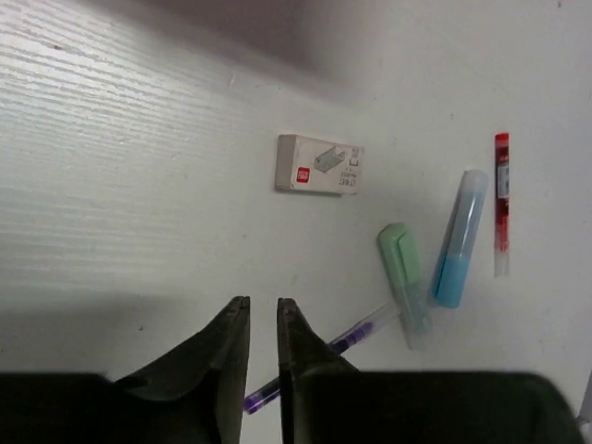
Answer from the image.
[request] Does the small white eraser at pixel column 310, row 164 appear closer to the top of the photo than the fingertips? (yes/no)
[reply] Yes
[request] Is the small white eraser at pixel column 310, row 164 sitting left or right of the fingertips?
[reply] right
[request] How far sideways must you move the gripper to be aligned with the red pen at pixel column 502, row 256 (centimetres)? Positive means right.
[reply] 22.7
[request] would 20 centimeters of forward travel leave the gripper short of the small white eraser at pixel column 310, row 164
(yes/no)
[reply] No
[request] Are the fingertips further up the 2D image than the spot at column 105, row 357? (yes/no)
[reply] Yes
